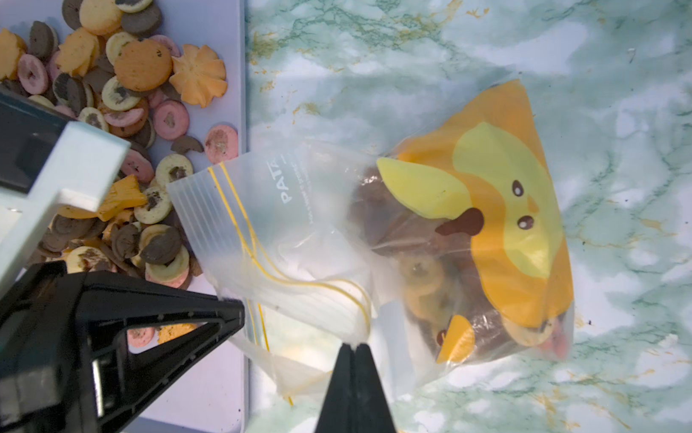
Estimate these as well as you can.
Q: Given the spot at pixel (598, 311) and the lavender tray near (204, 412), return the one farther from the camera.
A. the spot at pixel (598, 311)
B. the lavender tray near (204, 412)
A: B
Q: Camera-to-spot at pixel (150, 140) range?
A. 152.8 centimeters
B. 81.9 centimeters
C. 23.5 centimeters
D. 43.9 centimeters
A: C
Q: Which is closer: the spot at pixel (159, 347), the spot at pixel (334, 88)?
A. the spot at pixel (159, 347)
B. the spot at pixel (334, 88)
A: A
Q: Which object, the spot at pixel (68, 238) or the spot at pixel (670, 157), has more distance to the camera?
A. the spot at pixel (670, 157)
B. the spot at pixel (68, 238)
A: B
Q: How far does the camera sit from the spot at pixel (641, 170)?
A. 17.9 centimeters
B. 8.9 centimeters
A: A
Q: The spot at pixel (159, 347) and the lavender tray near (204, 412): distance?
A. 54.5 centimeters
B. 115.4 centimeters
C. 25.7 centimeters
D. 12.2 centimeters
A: D
